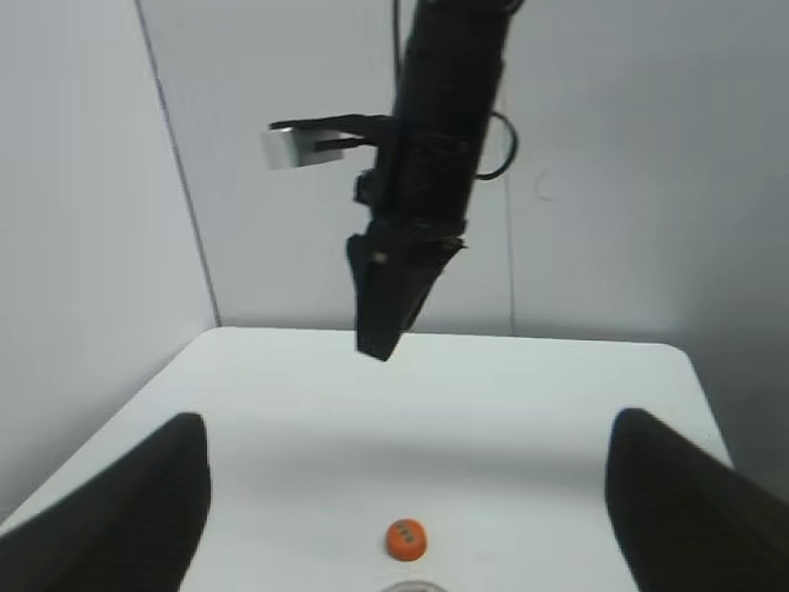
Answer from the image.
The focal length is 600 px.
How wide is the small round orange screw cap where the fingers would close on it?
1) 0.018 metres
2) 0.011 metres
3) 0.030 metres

3

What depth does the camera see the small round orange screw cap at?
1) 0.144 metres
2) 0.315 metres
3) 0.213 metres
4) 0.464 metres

4

